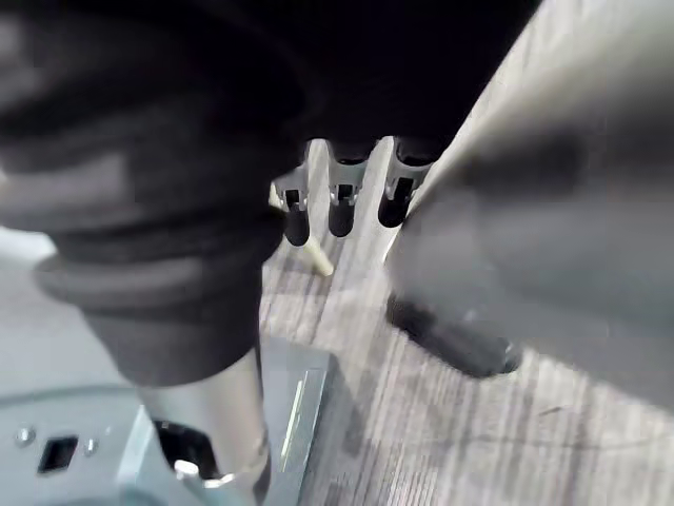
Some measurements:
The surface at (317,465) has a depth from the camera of 20.5 in.
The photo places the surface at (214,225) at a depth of 2.0 in.
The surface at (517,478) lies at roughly 17.7 in from the camera.
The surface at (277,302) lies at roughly 24.2 in from the camera.
